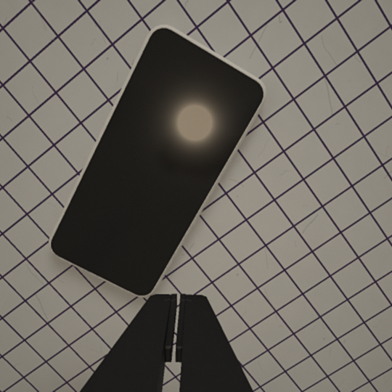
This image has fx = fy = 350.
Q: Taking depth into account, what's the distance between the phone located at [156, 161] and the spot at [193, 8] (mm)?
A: ~84 mm
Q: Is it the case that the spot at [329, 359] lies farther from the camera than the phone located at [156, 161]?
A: Yes
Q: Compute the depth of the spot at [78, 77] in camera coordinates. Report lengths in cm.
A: The depth is 19.8 cm.
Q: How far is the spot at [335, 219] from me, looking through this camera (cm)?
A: It's 21.3 cm away.
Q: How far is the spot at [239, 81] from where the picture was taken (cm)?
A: 18.8 cm.
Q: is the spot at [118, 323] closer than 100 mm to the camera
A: No
